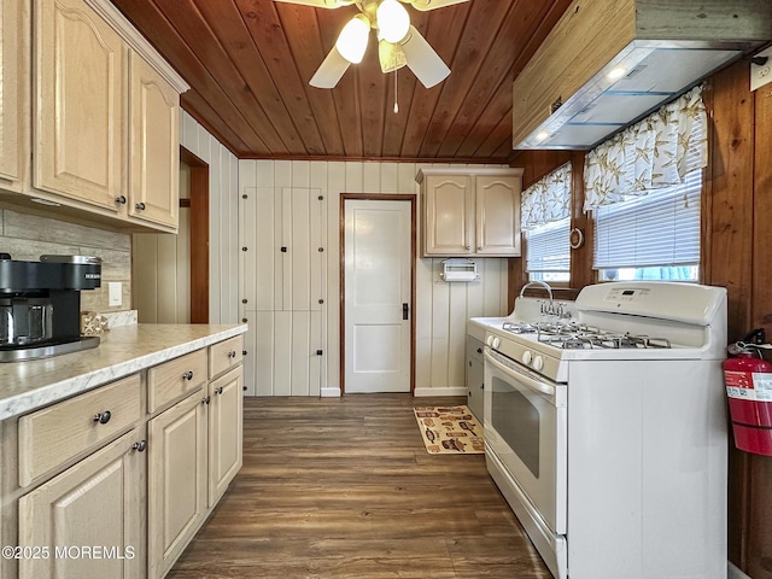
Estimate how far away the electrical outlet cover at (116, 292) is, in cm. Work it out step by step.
Edges: (115, 281), (115, 307)
Real size ≈ 13.7 cm
Size in pixels = 307 - 281 = 26 px
Focal length ≈ 350 px
Depth = focal length * real size / size in pixels = 350 * 13.7 / 26 = 184.4 cm
